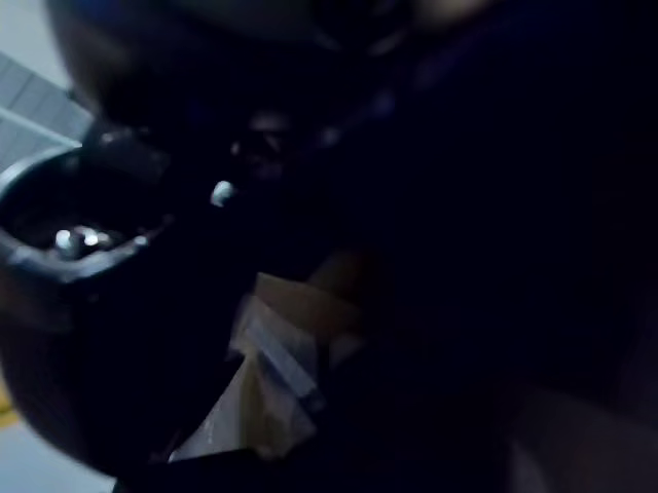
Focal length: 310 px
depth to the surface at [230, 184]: 6.2 cm
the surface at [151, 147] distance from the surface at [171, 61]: 1.6 cm
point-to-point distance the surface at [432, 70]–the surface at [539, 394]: 6.4 cm
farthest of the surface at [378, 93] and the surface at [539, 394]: the surface at [378, 93]
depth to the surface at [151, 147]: 5.5 cm
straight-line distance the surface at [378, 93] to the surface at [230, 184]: 3.8 cm
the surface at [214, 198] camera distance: 6.0 cm
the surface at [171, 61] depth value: 5.4 cm
